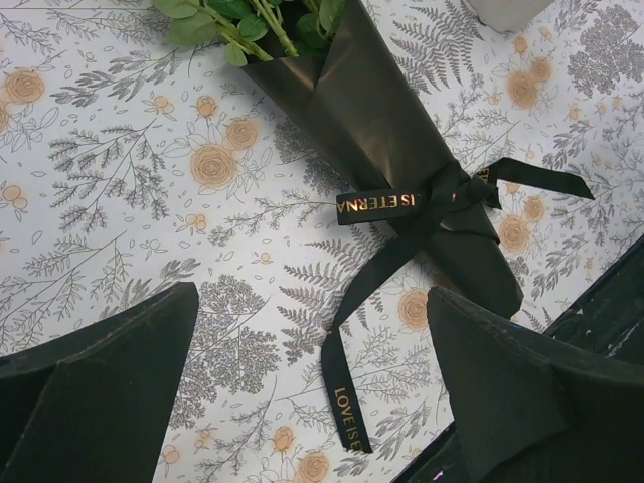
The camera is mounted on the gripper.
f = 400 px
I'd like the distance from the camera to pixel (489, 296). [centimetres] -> 38.4 centimetres
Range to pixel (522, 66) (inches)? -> 18.1 inches
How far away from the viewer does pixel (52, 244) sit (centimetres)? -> 31.1 centimetres
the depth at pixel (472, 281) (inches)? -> 14.8 inches
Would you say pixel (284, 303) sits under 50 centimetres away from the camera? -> yes
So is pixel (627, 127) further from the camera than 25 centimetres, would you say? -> yes
